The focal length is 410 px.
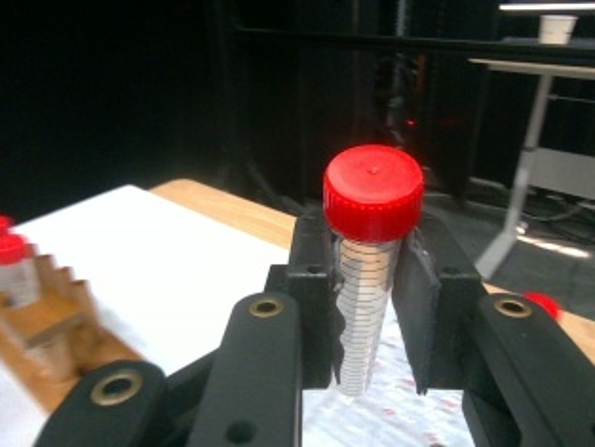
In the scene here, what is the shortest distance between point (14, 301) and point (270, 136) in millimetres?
1425

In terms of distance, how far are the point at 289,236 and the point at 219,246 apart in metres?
0.098

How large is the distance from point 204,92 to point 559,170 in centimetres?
133.7

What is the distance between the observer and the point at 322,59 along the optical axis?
1413 mm

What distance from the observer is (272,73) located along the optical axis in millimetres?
1519

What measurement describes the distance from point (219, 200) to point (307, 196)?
1074 mm

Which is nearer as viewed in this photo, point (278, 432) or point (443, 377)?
point (278, 432)

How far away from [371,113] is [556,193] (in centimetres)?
103.4

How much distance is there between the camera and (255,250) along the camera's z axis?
49.2 centimetres

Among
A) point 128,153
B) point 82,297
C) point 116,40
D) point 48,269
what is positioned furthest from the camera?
point 128,153

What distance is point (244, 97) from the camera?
1590 millimetres

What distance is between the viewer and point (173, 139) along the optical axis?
150.6cm

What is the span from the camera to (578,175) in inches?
54.80

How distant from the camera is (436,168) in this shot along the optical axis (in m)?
1.988

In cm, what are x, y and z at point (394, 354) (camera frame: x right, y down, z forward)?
(6.0, 8.1, 25.3)

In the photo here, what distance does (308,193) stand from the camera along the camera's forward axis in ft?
5.593

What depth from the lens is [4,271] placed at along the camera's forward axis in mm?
267

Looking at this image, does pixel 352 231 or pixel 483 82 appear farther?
pixel 483 82

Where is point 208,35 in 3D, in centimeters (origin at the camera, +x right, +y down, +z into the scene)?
(-30.8, -65.6, 145.3)

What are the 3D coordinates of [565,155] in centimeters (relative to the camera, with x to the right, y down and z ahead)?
(94.8, -24.2, 139.2)

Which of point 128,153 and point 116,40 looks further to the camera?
point 128,153

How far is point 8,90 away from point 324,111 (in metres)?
0.930

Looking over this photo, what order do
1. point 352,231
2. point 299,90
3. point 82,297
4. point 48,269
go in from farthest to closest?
point 299,90
point 48,269
point 82,297
point 352,231
